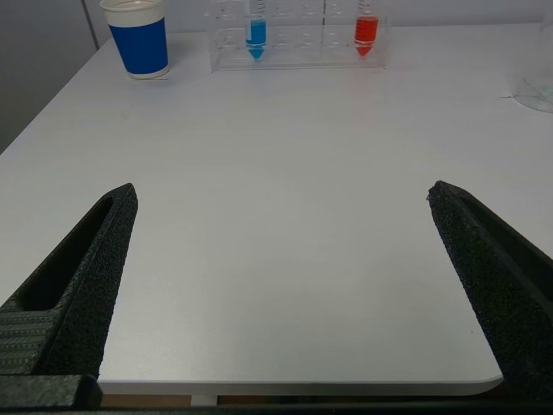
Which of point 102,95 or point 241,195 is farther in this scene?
point 102,95

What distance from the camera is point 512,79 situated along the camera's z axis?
18.70 inches

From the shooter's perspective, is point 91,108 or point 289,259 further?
point 91,108

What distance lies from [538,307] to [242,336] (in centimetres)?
17.5

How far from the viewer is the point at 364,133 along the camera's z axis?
387 millimetres

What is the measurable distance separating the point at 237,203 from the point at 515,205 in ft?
0.740

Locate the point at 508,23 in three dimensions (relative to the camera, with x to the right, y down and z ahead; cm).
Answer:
(38.6, -30.6, 63.1)

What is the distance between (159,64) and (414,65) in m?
0.344

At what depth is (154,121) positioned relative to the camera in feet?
1.341

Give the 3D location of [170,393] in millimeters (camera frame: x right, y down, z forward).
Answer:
(-61, 106, 209)

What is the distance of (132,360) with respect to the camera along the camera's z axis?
0.214m

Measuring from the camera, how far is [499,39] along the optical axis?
0.578 metres

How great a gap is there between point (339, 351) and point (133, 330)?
126 mm

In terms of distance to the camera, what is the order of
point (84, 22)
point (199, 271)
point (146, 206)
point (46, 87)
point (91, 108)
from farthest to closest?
1. point (46, 87)
2. point (84, 22)
3. point (91, 108)
4. point (146, 206)
5. point (199, 271)

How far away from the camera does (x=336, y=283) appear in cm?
25.2

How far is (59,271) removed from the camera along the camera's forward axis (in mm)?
82

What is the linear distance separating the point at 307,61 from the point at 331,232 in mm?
316

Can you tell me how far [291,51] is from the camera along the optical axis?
0.509 metres

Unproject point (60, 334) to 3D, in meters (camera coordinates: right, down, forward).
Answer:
(-0.041, 0.024, 0.068)

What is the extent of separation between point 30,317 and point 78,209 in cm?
26.9

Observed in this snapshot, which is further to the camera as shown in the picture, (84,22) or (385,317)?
(84,22)

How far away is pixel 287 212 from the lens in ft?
0.994

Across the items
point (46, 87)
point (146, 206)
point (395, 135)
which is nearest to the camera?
point (146, 206)
